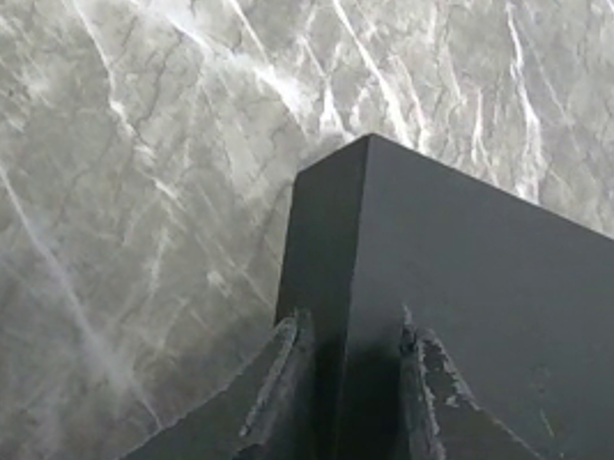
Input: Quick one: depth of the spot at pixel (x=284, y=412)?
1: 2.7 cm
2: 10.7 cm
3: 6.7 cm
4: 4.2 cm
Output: 2: 10.7 cm
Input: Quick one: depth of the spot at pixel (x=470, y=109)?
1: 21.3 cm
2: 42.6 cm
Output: 1: 21.3 cm
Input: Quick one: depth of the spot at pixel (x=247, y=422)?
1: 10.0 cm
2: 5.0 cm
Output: 1: 10.0 cm
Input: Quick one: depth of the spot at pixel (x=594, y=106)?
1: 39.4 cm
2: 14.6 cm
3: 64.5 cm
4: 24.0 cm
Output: 4: 24.0 cm
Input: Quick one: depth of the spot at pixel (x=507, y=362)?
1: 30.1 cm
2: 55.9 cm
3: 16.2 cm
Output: 3: 16.2 cm
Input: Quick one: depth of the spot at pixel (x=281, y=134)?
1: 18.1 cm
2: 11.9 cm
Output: 1: 18.1 cm
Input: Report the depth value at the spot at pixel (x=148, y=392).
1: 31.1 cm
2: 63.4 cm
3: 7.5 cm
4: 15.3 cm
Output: 4: 15.3 cm
